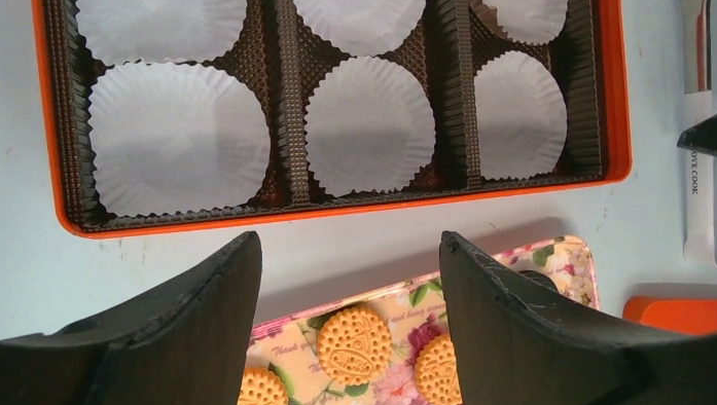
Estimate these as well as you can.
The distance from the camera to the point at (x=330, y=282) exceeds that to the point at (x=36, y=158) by 5.5 cm.
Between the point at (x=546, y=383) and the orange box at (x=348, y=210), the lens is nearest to the point at (x=546, y=383).
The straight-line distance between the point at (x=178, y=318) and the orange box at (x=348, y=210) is 14.6 cm.
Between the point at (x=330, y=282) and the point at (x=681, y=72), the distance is 34.6 cm.
